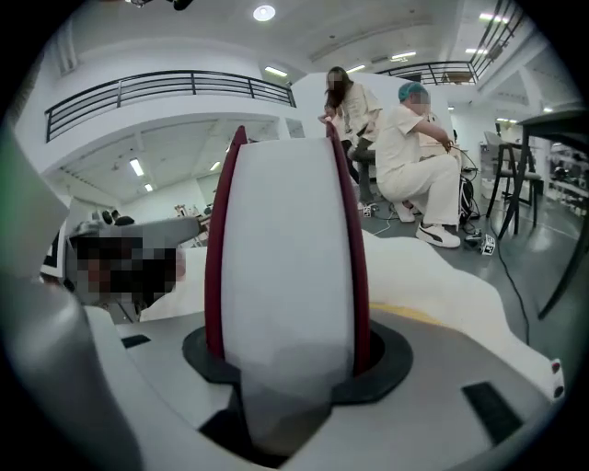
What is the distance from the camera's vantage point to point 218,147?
13.549 feet

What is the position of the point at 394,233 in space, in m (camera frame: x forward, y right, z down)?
(0.937, 0.756, -0.002)

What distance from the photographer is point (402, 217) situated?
1.012 meters

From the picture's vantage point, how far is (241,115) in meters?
2.546

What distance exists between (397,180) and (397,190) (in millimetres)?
73

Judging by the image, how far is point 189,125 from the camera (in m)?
2.242

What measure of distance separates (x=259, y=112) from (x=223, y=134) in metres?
1.483

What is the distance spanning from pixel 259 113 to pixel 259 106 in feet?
0.725

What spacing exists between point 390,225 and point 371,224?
0.177 metres

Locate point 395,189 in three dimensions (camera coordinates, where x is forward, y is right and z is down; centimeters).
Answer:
(83.2, 69.9, -31.4)

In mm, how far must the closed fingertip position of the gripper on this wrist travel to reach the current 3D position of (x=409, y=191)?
1082

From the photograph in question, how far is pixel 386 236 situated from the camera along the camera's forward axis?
3.042 ft

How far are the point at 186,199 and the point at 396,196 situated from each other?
8340 millimetres

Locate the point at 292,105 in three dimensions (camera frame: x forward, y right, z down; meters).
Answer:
(3.638, -0.129, -4.270)

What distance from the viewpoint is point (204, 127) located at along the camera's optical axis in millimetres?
2644

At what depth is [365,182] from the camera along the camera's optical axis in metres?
1.402

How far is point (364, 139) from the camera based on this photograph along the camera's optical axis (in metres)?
1.126

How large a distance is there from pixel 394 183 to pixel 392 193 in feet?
0.259

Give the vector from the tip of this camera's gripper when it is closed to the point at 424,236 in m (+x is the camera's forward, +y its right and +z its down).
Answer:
(0.606, 0.846, -0.031)

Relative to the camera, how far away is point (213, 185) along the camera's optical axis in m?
6.777
